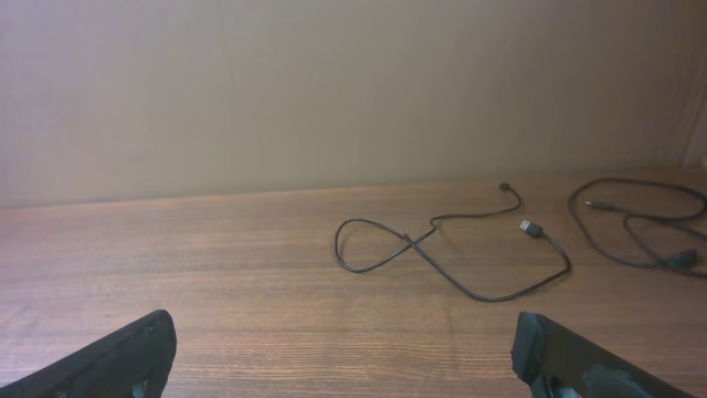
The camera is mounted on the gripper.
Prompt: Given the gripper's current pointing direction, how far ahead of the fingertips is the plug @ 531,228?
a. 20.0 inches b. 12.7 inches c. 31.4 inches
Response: b. 12.7 inches

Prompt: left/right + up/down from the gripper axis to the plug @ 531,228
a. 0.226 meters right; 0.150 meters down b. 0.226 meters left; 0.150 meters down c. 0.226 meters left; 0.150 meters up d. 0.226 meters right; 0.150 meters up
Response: a. 0.226 meters right; 0.150 meters down

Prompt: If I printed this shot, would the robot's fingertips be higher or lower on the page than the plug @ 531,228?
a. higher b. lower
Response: b. lower

